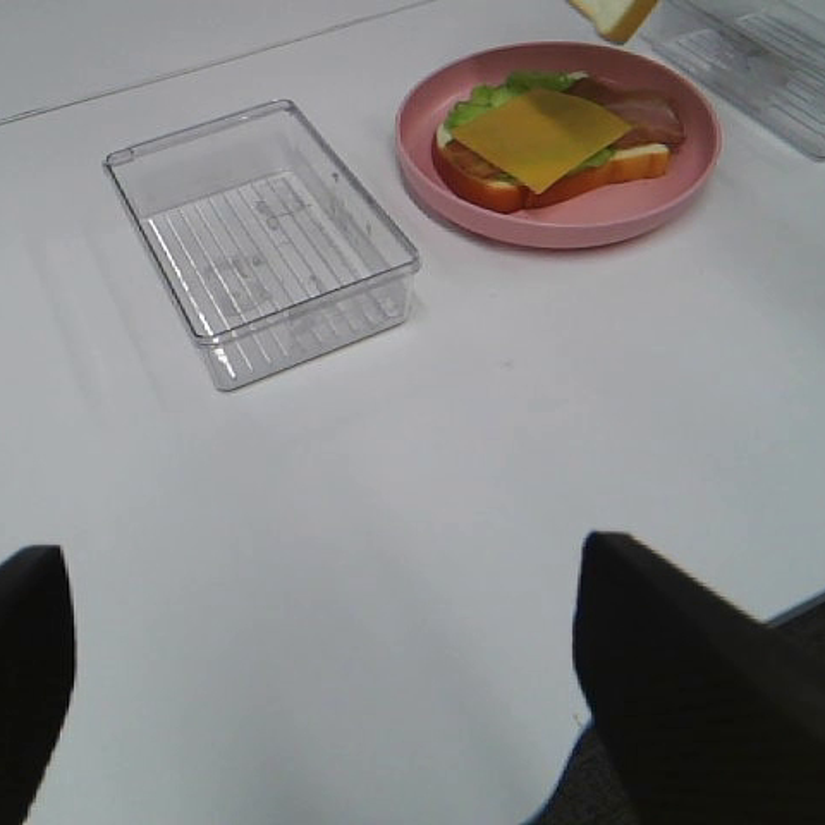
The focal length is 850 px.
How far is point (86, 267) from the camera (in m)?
0.553
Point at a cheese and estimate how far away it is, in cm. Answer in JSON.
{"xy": [545, 133], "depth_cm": 55.8}
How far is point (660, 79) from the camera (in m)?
0.594
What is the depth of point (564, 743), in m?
0.341
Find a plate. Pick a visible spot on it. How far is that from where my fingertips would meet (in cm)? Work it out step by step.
Where the fingertips would meet: at (317, 598), depth ≈ 12.1 cm
Plate: at (617, 213), depth ≈ 54.4 cm
Ahead = object depth - fingertip depth = 54.4 - 12.1 = 42.3 cm
Right of the fingertips ≈ 19.1 cm
Down from the fingertips ≈ -13.5 cm
Distance = √(ahead² + right² + down²) = √(42.3² + 19.1² + (-13.5)²) = 48.3 cm
